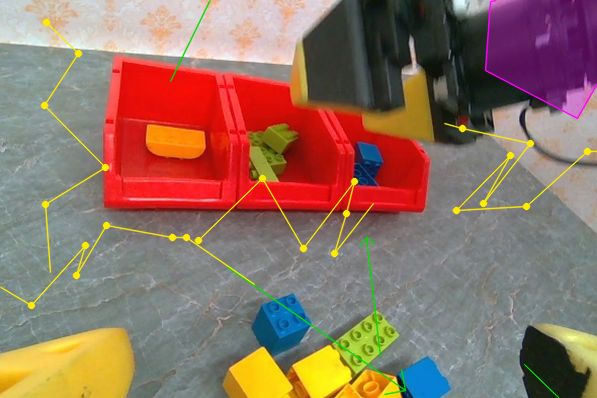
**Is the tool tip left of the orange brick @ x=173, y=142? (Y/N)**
N.

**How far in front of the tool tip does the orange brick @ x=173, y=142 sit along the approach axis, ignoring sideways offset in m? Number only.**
0.358

